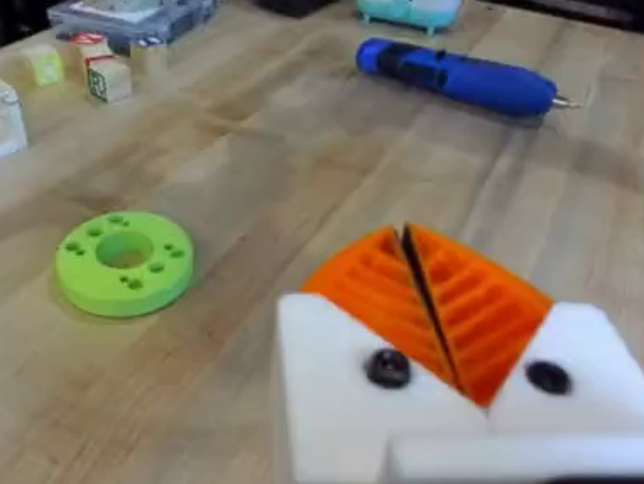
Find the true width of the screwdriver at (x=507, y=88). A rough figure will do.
approx. 43 millimetres
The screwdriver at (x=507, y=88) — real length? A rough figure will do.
approx. 228 millimetres
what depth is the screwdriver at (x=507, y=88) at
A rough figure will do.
approx. 597 millimetres
